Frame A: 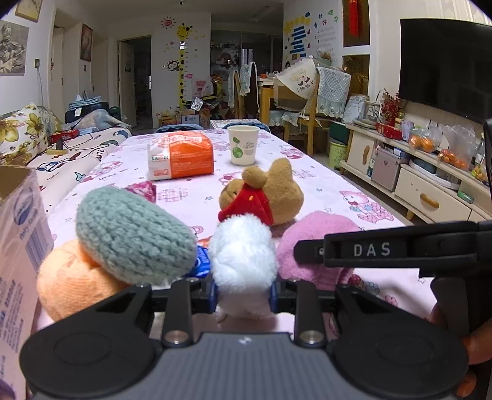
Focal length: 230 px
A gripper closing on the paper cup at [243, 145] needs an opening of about 5.2 cm.
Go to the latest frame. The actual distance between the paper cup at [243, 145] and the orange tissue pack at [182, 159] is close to 12.3 cm.
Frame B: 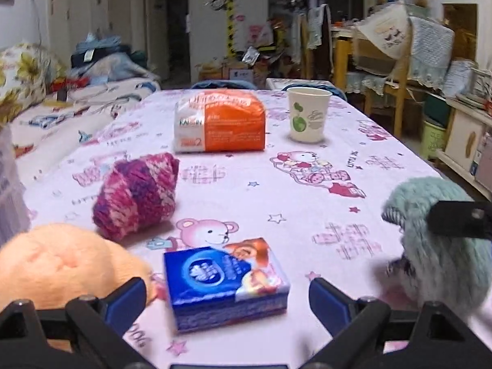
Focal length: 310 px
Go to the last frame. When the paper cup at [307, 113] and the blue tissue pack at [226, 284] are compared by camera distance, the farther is the paper cup.
